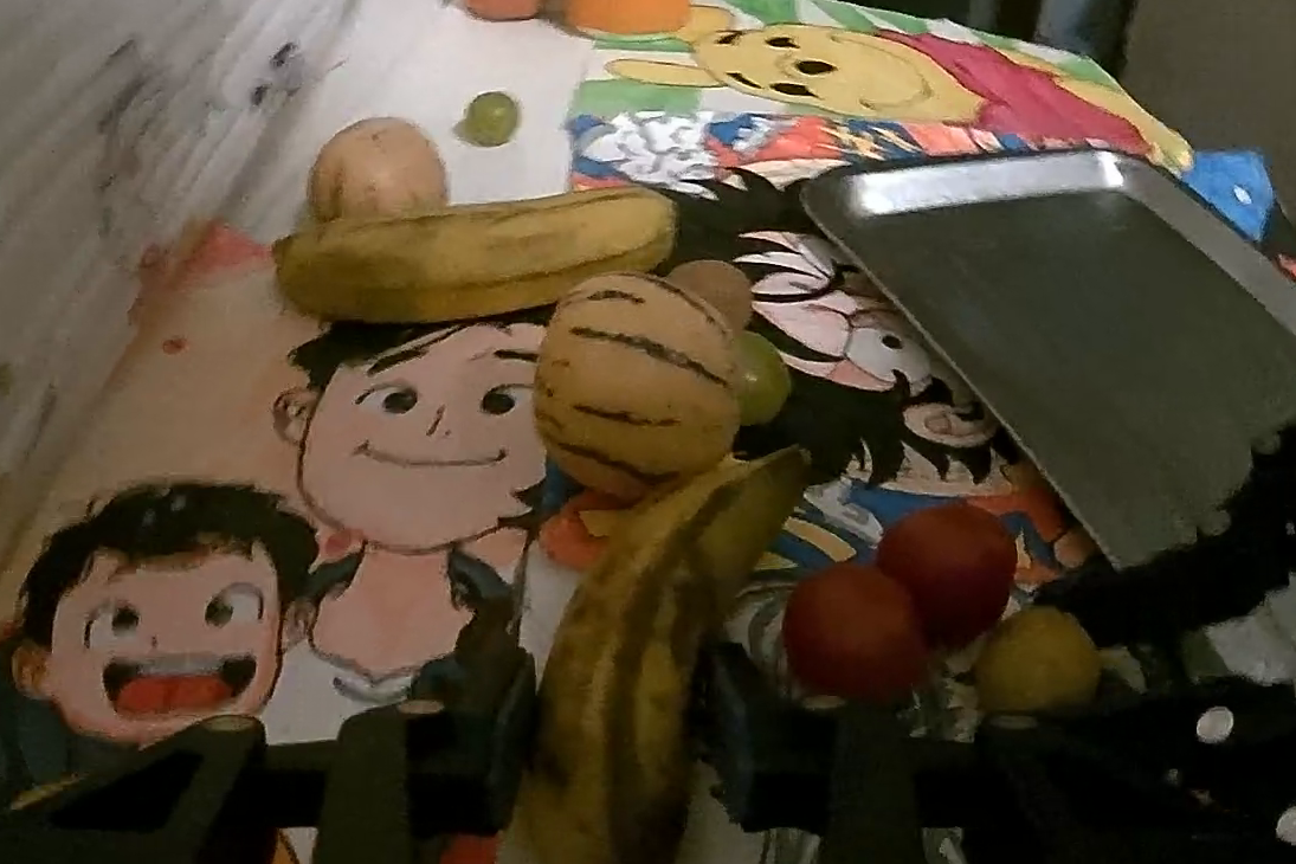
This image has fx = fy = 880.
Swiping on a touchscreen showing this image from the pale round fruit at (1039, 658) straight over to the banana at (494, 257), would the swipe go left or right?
left

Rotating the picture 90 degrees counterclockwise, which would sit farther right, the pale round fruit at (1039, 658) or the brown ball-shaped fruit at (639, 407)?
the pale round fruit

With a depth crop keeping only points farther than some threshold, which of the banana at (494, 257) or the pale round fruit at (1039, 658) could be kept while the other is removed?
the banana

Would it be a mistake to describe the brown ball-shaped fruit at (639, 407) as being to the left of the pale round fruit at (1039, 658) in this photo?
no

